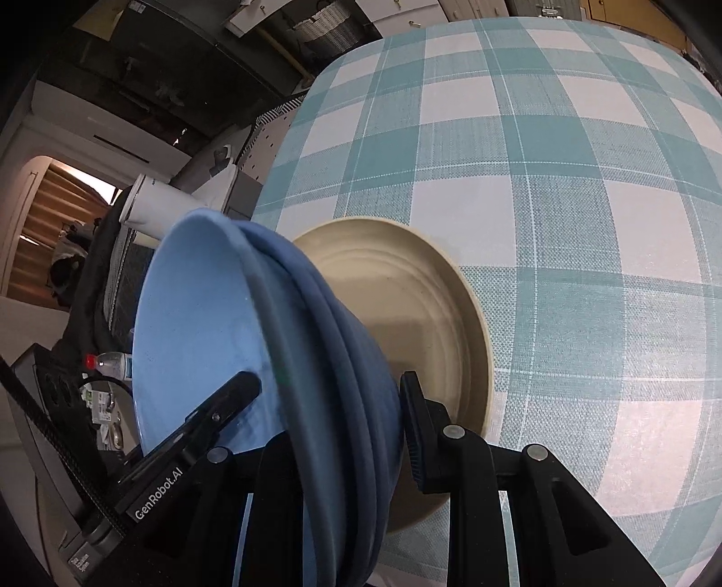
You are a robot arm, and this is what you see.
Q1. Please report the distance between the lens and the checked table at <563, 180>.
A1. roughly 0.146 m

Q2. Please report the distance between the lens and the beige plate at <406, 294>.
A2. roughly 0.162 m

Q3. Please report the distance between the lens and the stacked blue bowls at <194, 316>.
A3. roughly 0.146 m

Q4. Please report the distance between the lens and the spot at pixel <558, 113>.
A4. roughly 0.151 m

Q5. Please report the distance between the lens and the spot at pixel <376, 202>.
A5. roughly 0.217 m

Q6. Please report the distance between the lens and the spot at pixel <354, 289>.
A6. roughly 0.186 m

